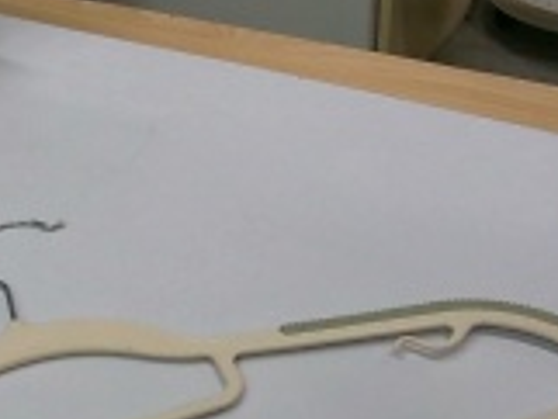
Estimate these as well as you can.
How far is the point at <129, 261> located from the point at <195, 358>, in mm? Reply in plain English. The real-world distance between the point at <129, 261> and the point at <195, 358> is approximately 72 mm.
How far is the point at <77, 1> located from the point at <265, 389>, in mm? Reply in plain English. The real-world distance between the point at <77, 1> and the point at <265, 389> is approximately 497 mm.
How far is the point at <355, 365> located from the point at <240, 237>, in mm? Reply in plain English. The real-world distance between the point at <355, 365> and the point at <240, 237> is approximately 93 mm.
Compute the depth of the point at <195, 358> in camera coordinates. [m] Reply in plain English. The range from the camera to the point at <195, 358> is 0.292 m.
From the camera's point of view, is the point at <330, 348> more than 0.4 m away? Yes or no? No
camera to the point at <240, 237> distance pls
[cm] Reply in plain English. Looking through the camera, the point at <240, 237> is about 35.7 cm away.
